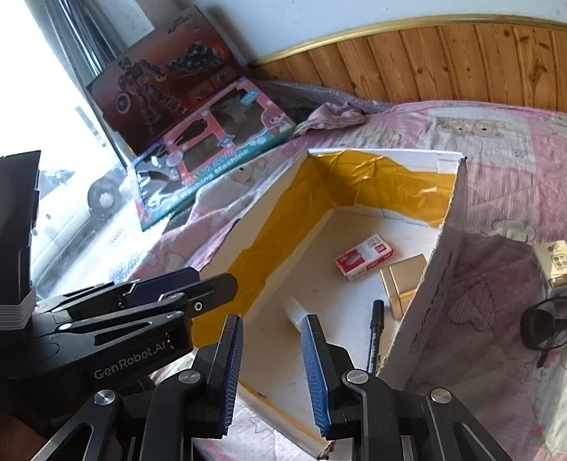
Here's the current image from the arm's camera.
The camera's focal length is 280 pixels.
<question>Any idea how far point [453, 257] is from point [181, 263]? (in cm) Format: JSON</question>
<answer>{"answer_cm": 48.5}</answer>
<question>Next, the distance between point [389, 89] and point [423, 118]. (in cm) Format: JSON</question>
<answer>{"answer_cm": 13.5}</answer>
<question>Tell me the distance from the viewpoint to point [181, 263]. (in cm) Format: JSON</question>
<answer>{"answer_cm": 54.6}</answer>
